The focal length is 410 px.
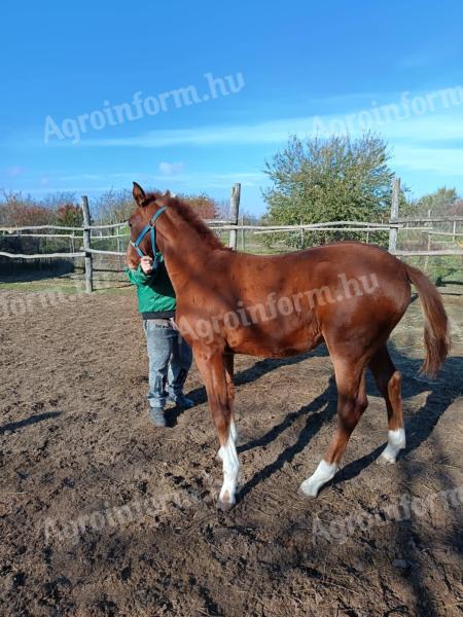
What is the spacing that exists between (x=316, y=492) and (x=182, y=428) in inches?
54.7

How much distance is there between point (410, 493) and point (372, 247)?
169 centimetres

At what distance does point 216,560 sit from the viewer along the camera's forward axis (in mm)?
2188

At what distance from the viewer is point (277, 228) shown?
9.85 m

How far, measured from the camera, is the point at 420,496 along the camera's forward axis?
2.74m

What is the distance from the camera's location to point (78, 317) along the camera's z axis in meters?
8.19

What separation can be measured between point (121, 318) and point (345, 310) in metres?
6.14

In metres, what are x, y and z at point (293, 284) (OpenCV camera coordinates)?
(0.42, -0.16, 2.74)

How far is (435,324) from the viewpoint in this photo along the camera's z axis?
9.65 feet

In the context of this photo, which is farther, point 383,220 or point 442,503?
point 383,220

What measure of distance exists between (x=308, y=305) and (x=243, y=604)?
5.55ft

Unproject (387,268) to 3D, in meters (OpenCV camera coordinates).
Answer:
(1.03, -0.26, 2.71)

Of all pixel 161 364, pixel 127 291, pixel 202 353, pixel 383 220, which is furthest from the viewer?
pixel 383 220

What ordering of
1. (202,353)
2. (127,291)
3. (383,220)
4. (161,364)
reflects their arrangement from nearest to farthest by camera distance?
(202,353) < (161,364) < (127,291) < (383,220)

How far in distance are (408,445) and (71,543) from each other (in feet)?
8.55

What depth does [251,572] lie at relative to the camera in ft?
6.94

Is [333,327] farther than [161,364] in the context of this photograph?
No

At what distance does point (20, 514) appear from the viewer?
8.37 ft

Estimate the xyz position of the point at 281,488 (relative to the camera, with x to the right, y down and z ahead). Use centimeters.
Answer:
(34, 125, 283)

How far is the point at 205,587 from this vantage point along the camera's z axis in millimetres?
2031

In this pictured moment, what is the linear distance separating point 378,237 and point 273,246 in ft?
13.5

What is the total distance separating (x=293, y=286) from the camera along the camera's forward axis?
274 centimetres

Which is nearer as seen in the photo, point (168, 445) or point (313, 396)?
point (168, 445)
